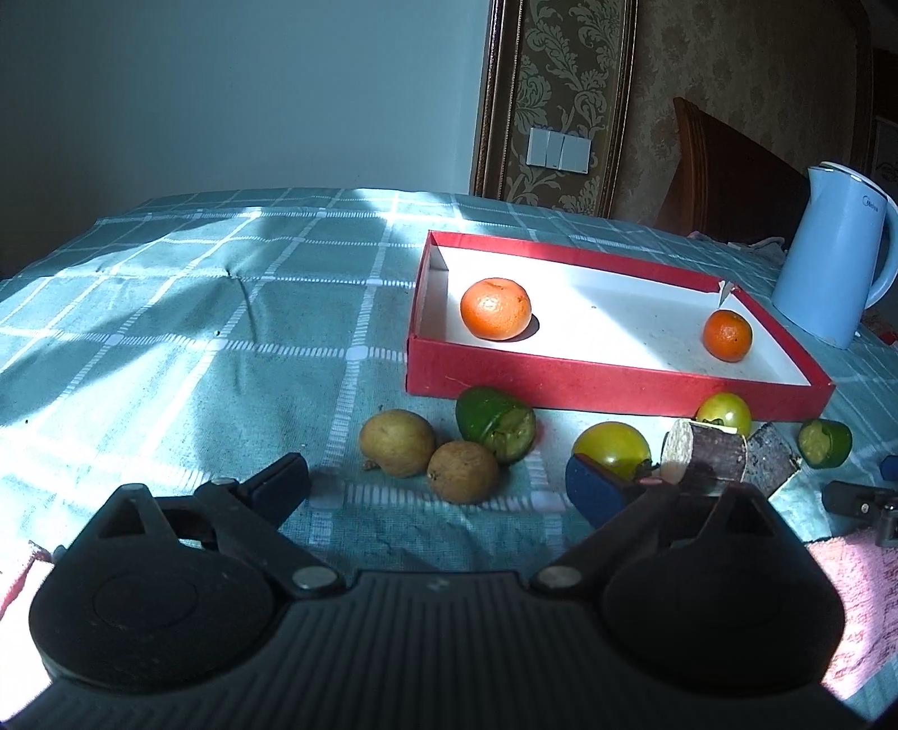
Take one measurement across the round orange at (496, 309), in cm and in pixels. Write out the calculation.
Physical span ≈ 4.4 cm
Edges: (460, 309), (531, 309)
Span in pixels = 531 - 460 = 71 px
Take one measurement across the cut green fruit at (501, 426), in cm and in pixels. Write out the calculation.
Physical span ≈ 3.9 cm
Edges: (458, 398), (531, 446)
Span in pixels = √((531 - 458)² + (446 - 398)²) = 87 px
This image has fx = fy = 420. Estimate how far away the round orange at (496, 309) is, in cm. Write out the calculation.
Distance = focal length × physical span / span in pixels = 420 × 4.4 / 71 = 26.0 cm
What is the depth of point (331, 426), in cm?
18.9
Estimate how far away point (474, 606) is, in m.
0.054
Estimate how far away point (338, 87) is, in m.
0.714
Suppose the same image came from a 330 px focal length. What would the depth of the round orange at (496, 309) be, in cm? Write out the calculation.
Distance = focal length × physical span / span in pixels = 330 × 4.4 / 71 = 20.5 cm
